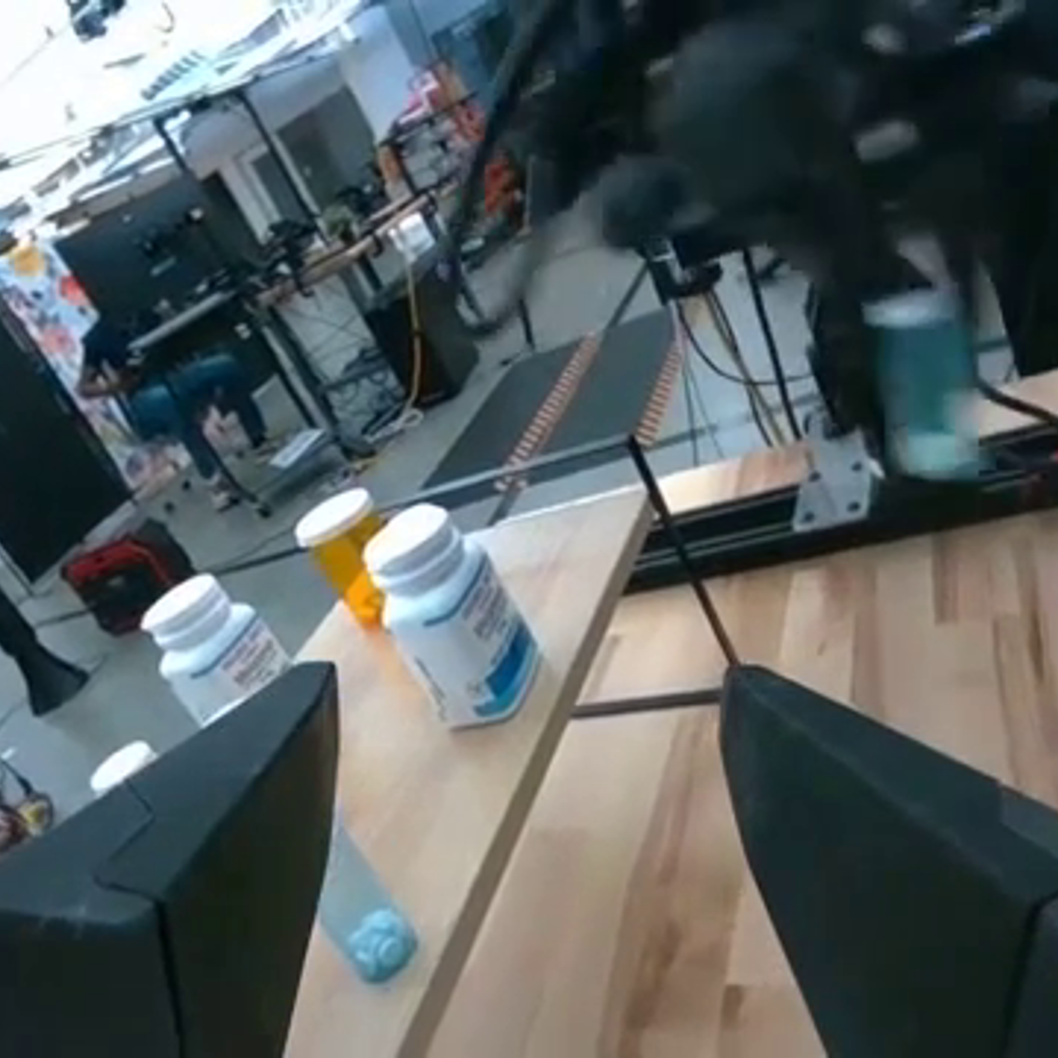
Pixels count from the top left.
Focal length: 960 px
Would the white cap seen at [342, 509] sit on the right once the photo is rotated through 180 degrees? Answer: yes
For someone facing the lens head-on, which arm, left or right, could reach the white cap seen at [342, 509] without crossing their body? Answer: right
